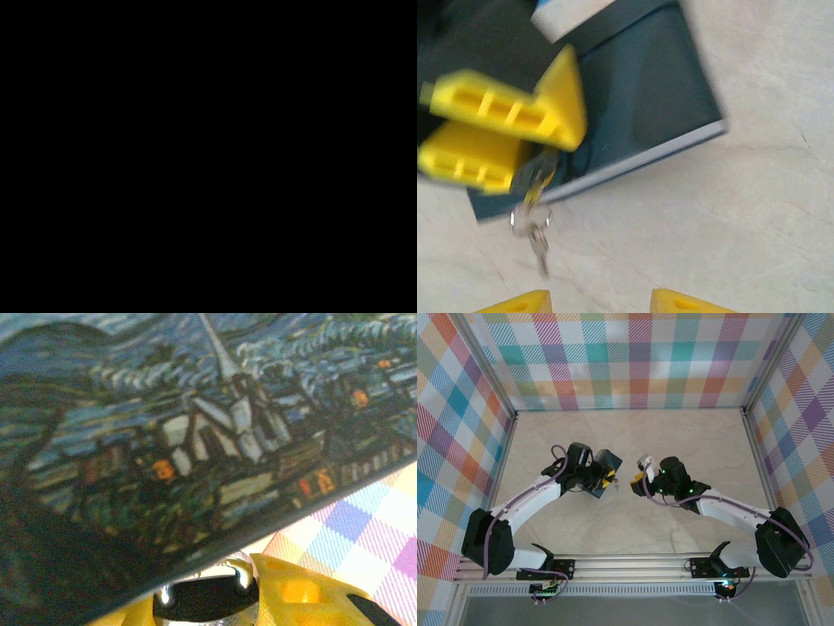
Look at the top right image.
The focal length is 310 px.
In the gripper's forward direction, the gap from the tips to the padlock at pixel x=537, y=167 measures 62 mm.
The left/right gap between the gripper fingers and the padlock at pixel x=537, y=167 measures 28 mm to the left.
